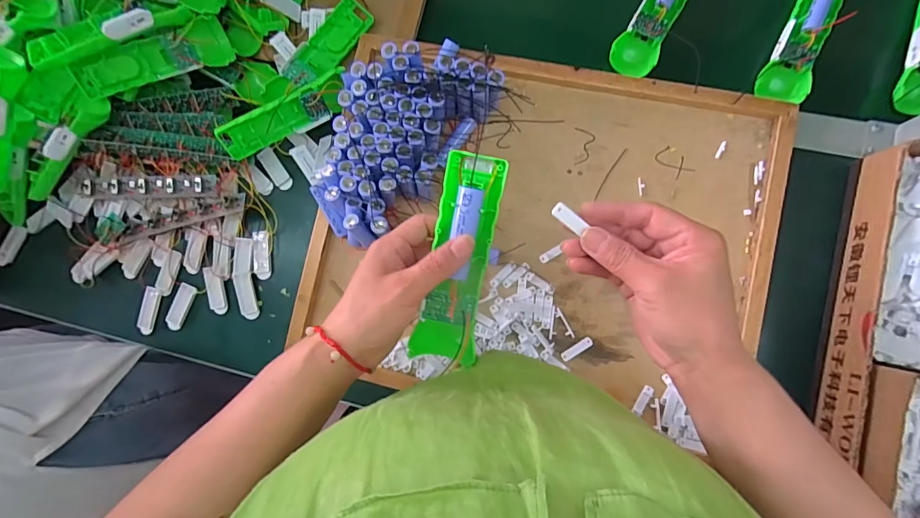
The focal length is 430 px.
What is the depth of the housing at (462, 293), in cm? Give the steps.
Endpoints: (479, 154), (439, 355)
Physical span ≈ 15.0 cm
Span in pixels = √((479 - 439)² + (355 - 154)²) = 205 px
Distance = focal length × physical span / span in pixels = 430 × 15.0 / 205 = 31.5 cm
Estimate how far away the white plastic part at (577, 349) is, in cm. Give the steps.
Endpoints: (562, 359), (591, 339)
Physical span ≈ 4.0 cm
Span in pixels = √((591 - 562)² + (359 - 339)²) = 35 px
Distance = focal length × physical span / span in pixels = 430 × 4.0 / 35 = 49.1 cm
